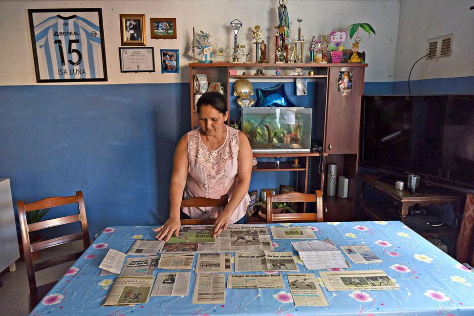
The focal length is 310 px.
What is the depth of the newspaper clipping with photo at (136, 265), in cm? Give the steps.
Opposite edges: (123, 265), (156, 265)
Physical size ≈ 14.4 cm
Size in the image = 156 - 123 = 33 px
Depth = focal length × physical size / size in the image = 310 × 14.4 / 33 = 135.3 cm
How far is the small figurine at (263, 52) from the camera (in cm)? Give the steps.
Opposite edges: (263, 40), (263, 62)
Physical size ≈ 20.1 cm
Size in the image = 62 - 40 = 22 px
Depth = focal length × physical size / size in the image = 310 × 20.1 / 22 = 283.2 cm
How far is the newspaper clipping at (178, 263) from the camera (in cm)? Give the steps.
Opposite edges: (158, 261), (193, 261)
Physical size ≈ 15.8 cm
Size in the image = 193 - 158 = 35 px
Depth = focal length × physical size / size in the image = 310 × 15.8 / 35 = 139.9 cm
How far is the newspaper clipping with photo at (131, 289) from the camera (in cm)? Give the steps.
Opposite edges: (102, 305), (153, 277)
Physical size ≈ 22.4 cm
Size in the image = √((153 - 102)² + (305 - 277)²) = 58 px
Depth = focal length × physical size / size in the image = 310 × 22.4 / 58 = 119.7 cm
